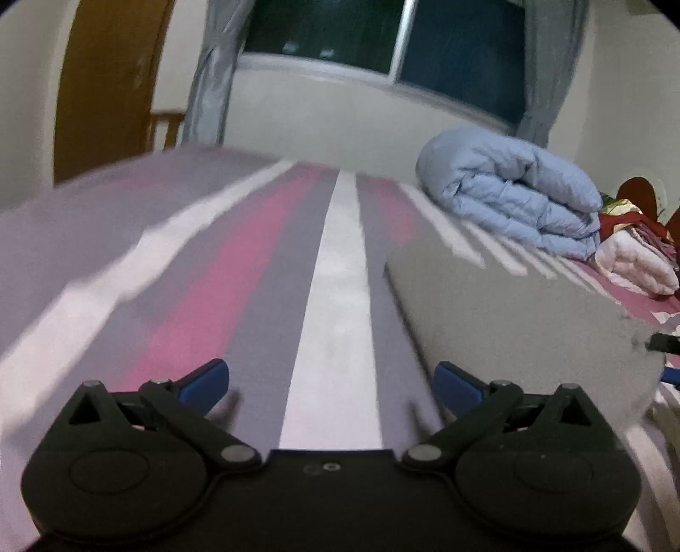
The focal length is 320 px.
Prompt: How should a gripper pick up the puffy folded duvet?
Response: Grip a thick fold of it firmly and lift slowly so that it doesn't unroll or snag.

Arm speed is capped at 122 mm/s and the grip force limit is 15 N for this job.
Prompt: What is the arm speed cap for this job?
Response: The arm speed is capped at 122 mm/s.

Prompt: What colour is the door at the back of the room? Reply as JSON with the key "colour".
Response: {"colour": "brown"}

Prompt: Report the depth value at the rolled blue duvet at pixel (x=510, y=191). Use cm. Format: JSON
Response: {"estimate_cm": 67.0}

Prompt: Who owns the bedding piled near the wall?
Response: The photo can't tell who owns the bedding.

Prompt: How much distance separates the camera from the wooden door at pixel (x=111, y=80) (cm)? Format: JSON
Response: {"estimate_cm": 111.8}

